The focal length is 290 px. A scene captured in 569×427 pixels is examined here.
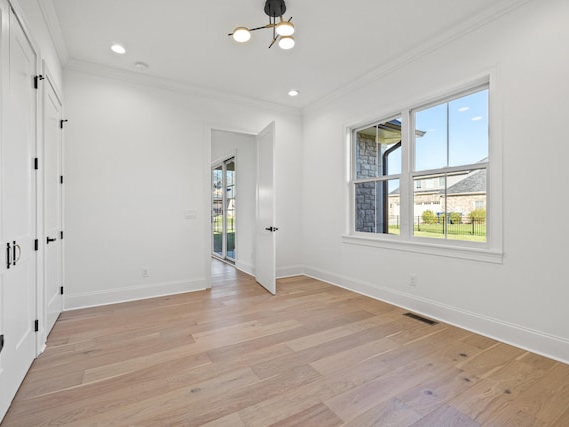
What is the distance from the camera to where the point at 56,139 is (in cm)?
280

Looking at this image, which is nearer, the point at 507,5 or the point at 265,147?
the point at 507,5

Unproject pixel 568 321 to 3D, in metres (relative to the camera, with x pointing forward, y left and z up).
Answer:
(2.26, -2.11, -0.80)

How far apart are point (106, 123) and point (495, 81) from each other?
4.08 metres

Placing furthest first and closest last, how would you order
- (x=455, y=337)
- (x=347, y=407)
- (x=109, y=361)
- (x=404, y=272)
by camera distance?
(x=404, y=272) → (x=455, y=337) → (x=109, y=361) → (x=347, y=407)

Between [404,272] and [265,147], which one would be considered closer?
[404,272]

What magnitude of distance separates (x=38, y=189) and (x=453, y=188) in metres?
3.74

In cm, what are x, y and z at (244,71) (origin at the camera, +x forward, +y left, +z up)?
(359, 51, 178)

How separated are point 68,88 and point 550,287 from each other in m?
5.03

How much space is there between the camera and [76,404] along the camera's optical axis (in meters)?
1.66

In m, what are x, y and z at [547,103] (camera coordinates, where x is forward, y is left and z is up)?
(2.36, -2.05, 0.86)

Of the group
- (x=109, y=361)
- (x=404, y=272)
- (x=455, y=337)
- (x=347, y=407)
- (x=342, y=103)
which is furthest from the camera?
(x=342, y=103)

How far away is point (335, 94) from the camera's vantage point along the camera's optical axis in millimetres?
4275

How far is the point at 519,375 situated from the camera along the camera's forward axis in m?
2.09

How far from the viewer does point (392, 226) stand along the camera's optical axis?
3.66m

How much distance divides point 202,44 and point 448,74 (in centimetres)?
254

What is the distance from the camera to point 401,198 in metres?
3.51

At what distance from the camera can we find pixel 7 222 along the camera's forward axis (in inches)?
62.0

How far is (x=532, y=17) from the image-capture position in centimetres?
242

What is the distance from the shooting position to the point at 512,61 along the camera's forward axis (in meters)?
2.54

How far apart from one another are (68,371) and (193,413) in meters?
1.09

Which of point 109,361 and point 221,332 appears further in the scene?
point 221,332

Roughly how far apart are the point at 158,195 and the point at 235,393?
2713 mm
